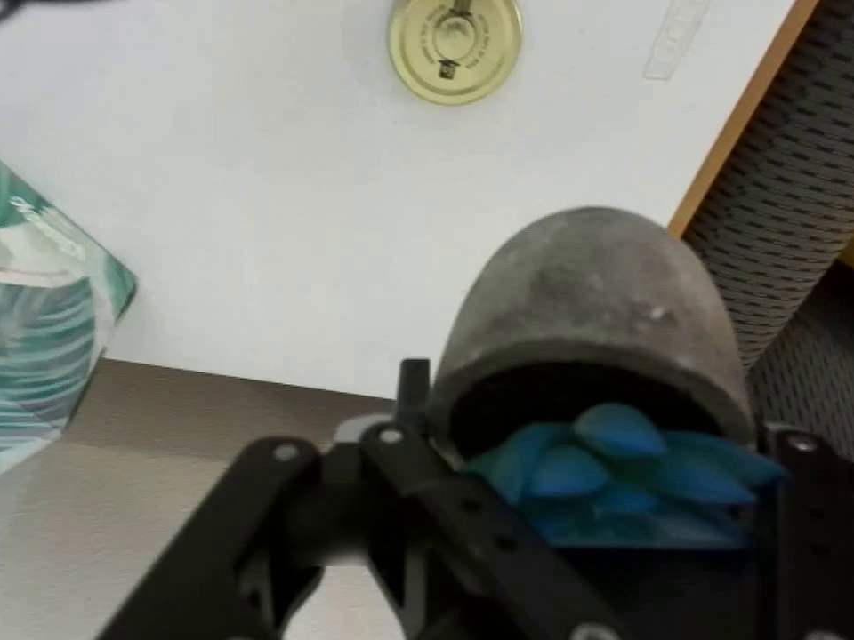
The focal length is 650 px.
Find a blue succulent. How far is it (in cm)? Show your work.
Position in the image: (626, 488)
Edges: (470, 473), (780, 478)
Size in pixels = √((780 − 470)² + (478 − 473)²) = 310 px
Physical size ≈ 4.9 cm
Depth = focal length × physical size ÷ size in pixels = 650 × 4.9 ÷ 310 = 10.3 cm
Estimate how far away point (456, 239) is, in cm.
40.1
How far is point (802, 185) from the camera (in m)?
0.456
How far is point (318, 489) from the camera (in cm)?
11.3
